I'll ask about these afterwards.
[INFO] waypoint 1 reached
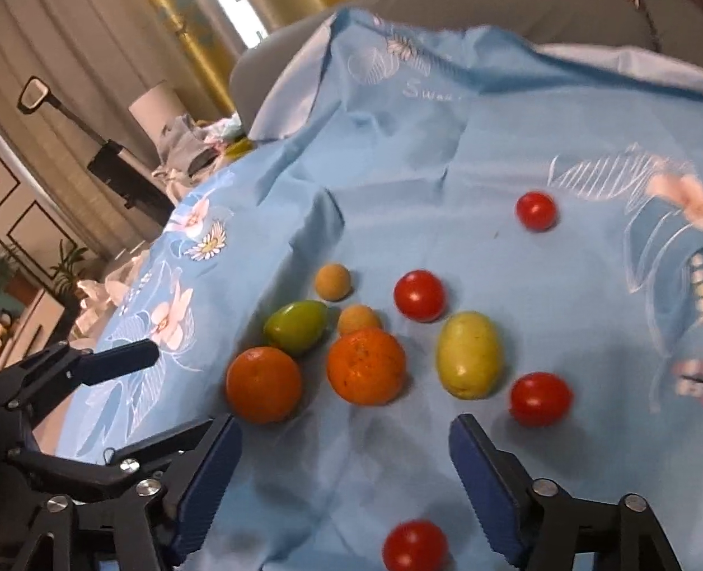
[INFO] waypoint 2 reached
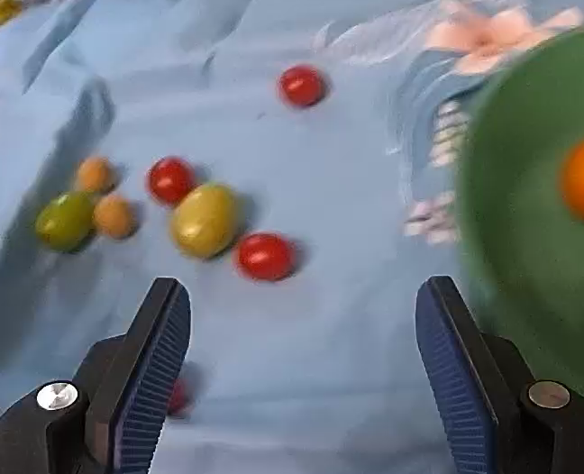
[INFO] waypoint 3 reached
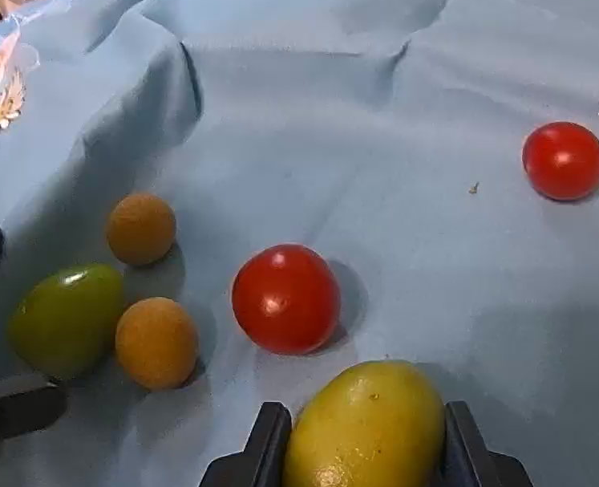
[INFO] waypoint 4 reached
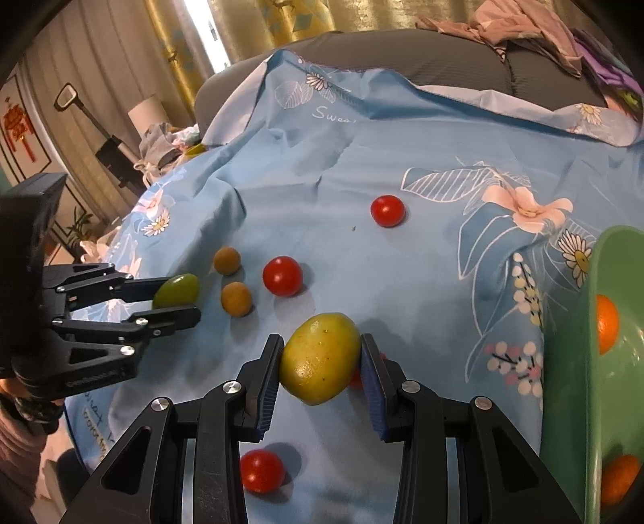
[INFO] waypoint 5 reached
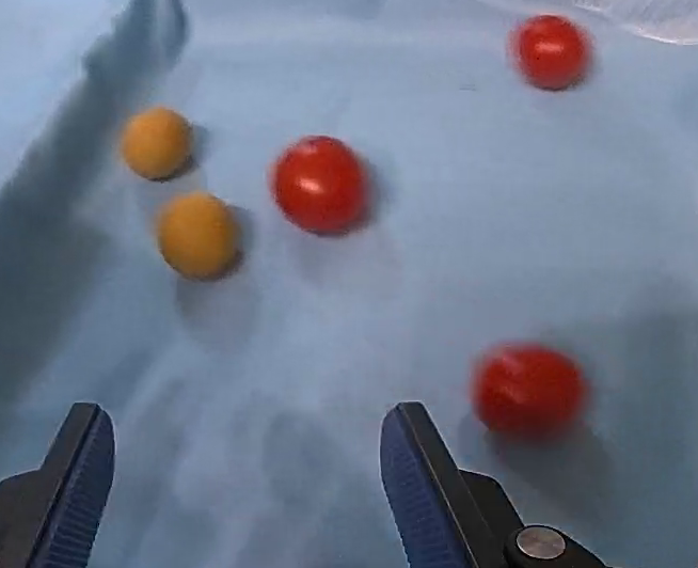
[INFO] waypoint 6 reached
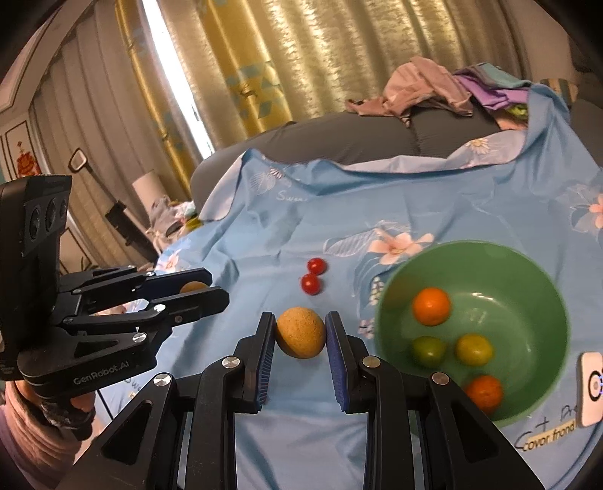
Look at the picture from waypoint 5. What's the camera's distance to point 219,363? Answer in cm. approximately 19.5 cm
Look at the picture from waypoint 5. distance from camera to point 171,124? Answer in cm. approximately 22.8 cm
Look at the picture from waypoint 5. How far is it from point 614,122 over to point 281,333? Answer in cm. approximately 14.5 cm
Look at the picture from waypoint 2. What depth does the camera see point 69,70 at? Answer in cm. approximately 43.3 cm
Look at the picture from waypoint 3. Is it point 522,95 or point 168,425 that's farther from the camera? point 522,95
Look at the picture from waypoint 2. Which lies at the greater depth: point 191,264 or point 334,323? point 191,264
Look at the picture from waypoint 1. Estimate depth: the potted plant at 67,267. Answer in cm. approximately 167.7 cm
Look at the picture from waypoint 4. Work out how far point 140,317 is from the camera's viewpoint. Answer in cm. approximately 12.6 cm
